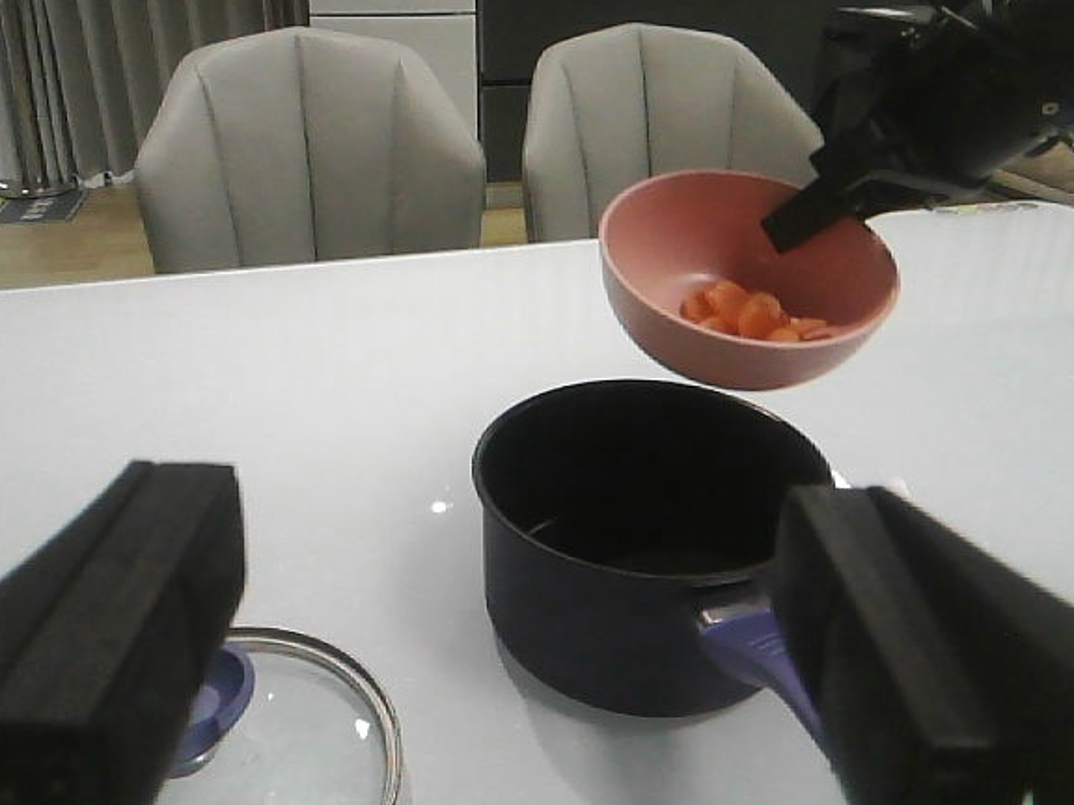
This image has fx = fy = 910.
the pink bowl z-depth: 46.6 cm.
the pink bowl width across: 12.6 cm.
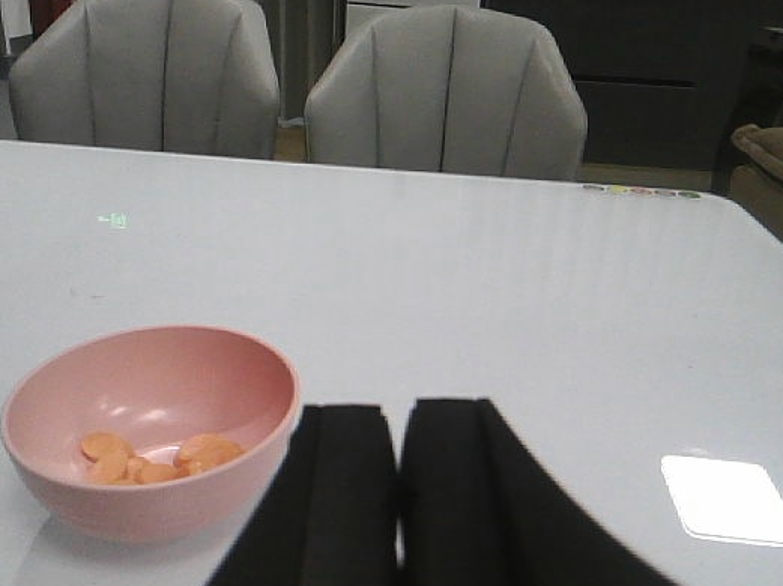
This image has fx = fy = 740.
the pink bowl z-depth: 40.3 cm.
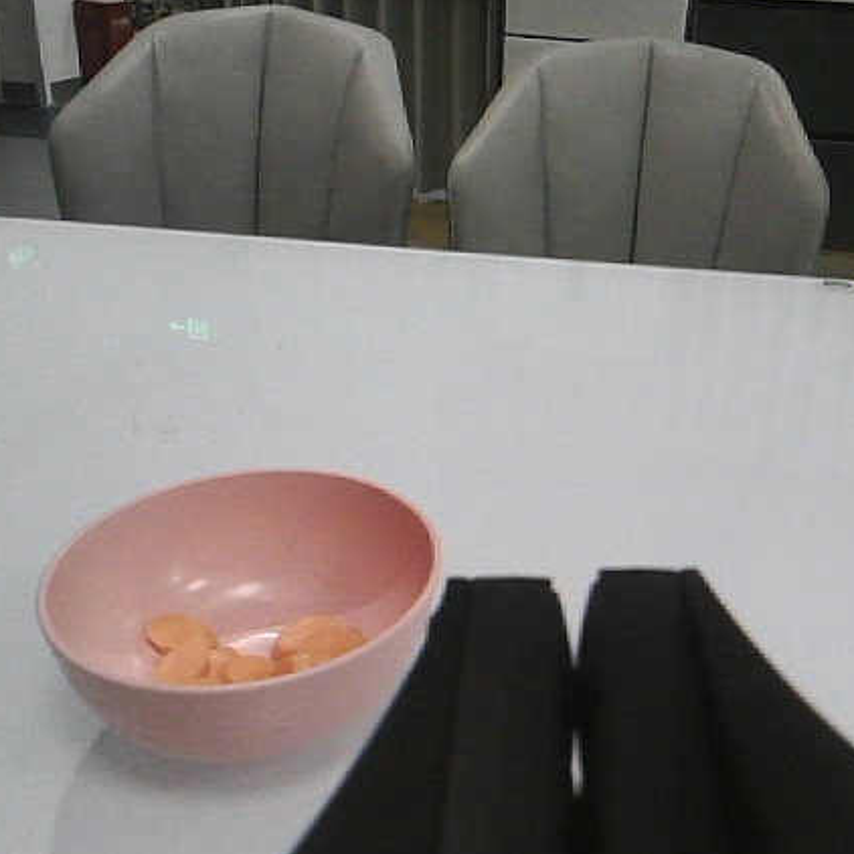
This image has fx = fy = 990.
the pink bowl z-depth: 40.3 cm.
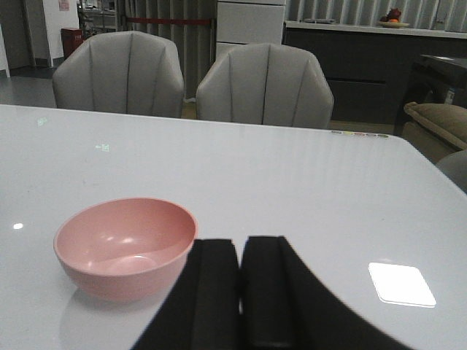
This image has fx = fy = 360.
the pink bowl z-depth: 40.0 cm.
